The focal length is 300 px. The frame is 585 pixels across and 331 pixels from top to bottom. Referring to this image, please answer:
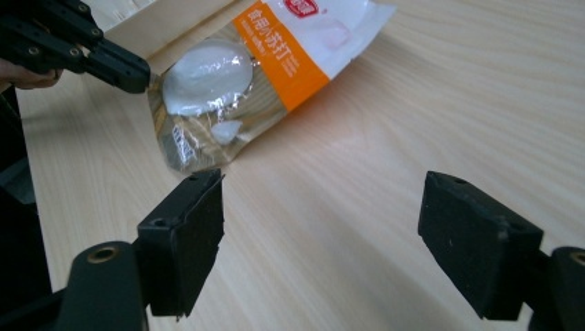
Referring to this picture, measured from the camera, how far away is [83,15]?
24.4 cm

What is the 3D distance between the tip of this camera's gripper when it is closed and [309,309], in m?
0.090

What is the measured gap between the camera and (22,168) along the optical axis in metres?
1.317

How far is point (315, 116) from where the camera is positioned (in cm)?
23.8

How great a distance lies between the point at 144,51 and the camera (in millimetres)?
337

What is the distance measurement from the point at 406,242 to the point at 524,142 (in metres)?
0.098

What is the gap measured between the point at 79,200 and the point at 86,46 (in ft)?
0.426

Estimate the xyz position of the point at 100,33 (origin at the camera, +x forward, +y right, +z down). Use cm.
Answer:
(24.0, -15.5, -10.6)

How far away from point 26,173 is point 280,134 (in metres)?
1.630

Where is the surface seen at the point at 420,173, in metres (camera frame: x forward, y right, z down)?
(0.190, 0.081, 0.005)

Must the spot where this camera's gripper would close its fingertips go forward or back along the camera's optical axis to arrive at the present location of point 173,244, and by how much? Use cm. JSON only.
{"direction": "back", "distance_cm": 4.6}

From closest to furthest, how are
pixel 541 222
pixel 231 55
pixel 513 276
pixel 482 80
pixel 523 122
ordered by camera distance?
pixel 513 276 → pixel 541 222 → pixel 523 122 → pixel 482 80 → pixel 231 55

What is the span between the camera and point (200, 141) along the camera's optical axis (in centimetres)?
23.2

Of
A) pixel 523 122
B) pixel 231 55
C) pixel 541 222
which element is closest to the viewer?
pixel 541 222

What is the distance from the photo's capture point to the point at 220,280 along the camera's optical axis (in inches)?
7.37

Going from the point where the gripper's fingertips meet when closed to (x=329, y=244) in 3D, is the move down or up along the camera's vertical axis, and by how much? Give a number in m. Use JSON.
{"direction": "down", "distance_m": 0.042}

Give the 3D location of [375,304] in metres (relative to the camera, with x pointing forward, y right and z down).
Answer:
(0.158, 0.044, 0.074)

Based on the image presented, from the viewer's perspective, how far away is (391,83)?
0.235m

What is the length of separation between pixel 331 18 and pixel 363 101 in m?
0.075

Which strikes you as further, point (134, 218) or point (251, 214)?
point (134, 218)

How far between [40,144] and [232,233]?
0.877 ft

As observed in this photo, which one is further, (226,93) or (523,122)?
(226,93)

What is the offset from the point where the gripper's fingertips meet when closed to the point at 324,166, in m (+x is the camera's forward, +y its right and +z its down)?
(0.099, 0.014, -0.006)

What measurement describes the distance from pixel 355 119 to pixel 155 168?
0.171 meters

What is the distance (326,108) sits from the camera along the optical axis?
23.9 centimetres

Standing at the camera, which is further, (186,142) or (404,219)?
(186,142)

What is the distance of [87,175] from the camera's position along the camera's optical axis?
273 millimetres
